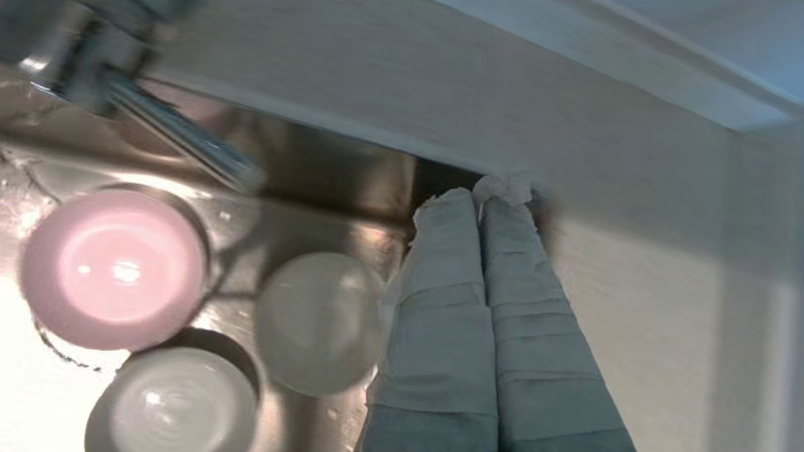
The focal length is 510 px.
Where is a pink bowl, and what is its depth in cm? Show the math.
Location: (111, 276)
Edges: (113, 190), (113, 348)
Size in pixels = 348 - 190 = 158 px
Physical size: about 12.5 cm
Distance from the camera = focal length * physical size / size in pixels = 510 * 12.5 / 158 = 40.3 cm
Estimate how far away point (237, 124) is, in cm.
28.2
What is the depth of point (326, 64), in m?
0.274
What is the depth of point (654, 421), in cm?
35.1
